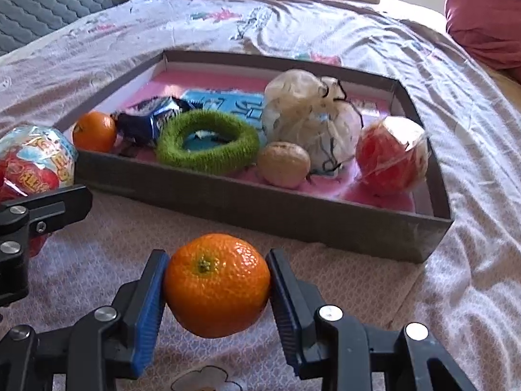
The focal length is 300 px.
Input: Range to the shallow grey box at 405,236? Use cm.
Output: About 14.3 centimetres.
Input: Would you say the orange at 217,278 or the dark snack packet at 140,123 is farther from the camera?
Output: Looks like the dark snack packet.
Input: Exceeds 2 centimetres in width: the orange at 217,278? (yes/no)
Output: Yes
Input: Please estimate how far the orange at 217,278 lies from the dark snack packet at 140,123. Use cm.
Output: Somewhere around 16.3 centimetres.
